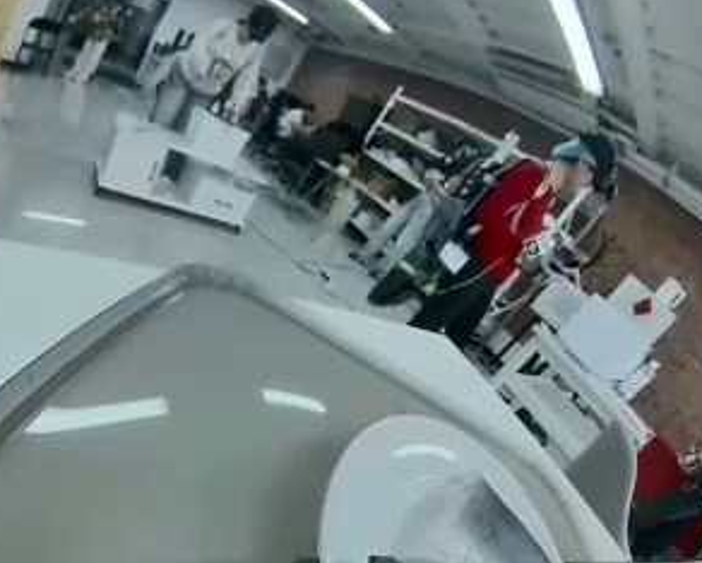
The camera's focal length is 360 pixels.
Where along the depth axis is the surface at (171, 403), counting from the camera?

That's 0.131 m.

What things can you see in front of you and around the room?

A gray tray with a white dish on it, white tables and cabinets, shelves, and several people in a workshop-like room.

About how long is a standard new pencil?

About 19 centimeters.

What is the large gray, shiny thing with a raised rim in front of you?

A tray.

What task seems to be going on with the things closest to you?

You seem to be handling a white dish on or over a tray.

